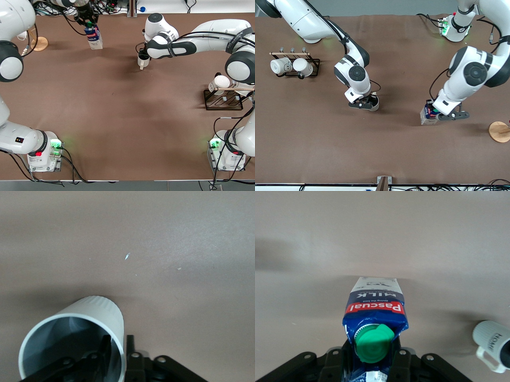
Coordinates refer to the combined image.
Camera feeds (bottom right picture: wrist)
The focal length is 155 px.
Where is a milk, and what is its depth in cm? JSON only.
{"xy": [374, 306], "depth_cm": 15.0}
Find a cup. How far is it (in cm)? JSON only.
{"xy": [493, 345], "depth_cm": 34.4}
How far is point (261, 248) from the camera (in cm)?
36.7
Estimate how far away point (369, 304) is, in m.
0.153
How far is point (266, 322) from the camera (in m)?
0.398
